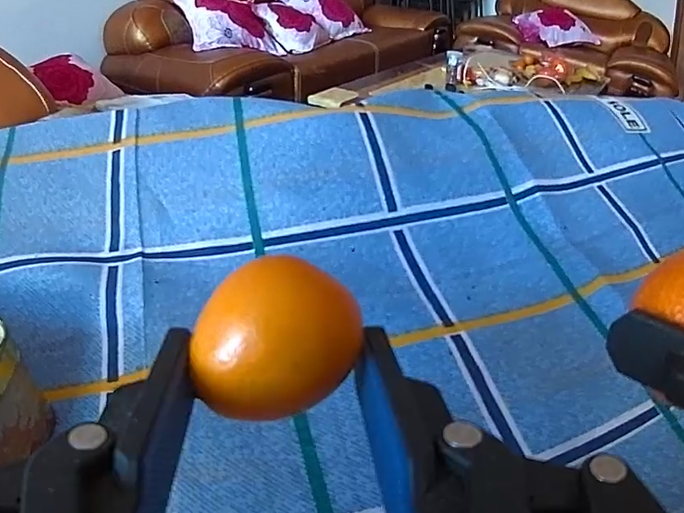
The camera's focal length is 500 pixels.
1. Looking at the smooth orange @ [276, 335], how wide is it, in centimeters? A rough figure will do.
4 centimeters.
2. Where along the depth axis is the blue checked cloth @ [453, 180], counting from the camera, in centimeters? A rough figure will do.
29 centimeters.
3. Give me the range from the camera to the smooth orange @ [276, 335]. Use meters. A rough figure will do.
0.10 meters.
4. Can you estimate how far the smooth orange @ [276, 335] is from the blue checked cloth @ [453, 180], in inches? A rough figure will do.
9 inches.
